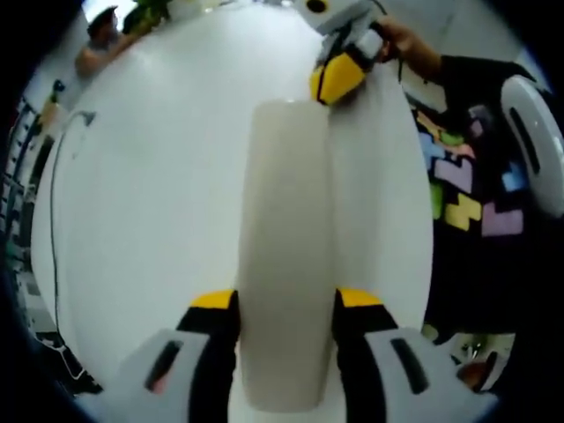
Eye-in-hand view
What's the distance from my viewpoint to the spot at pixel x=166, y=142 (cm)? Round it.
15 centimetres.
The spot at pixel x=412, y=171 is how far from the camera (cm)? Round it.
14 centimetres.
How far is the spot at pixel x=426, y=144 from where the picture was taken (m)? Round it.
0.17 metres.
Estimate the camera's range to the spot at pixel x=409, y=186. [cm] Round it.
14 centimetres.
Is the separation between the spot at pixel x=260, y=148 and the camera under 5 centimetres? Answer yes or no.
No.
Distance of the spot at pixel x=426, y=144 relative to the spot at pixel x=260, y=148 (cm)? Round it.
20 centimetres.
